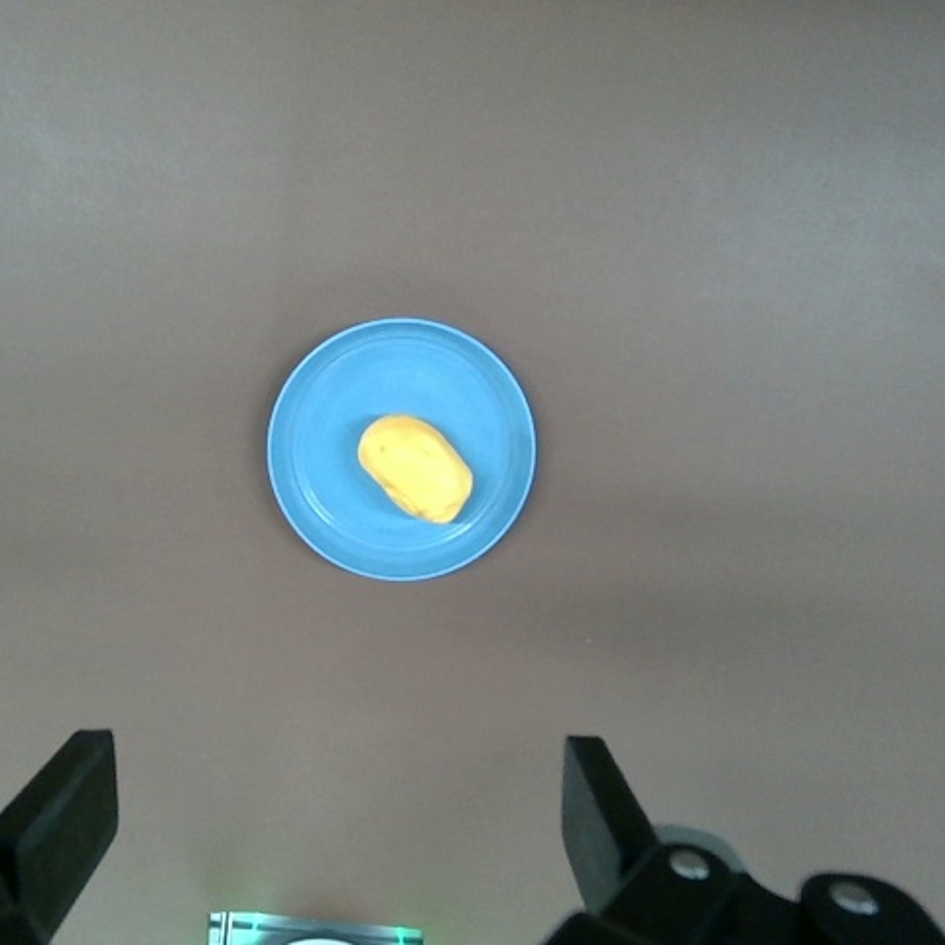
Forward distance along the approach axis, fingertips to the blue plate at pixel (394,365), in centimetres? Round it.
41 cm
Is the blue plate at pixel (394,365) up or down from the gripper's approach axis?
up
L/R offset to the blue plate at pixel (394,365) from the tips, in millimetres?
right: 13 mm
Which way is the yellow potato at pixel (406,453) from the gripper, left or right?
right
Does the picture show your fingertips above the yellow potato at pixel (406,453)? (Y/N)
N
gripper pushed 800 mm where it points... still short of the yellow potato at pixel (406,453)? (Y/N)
N
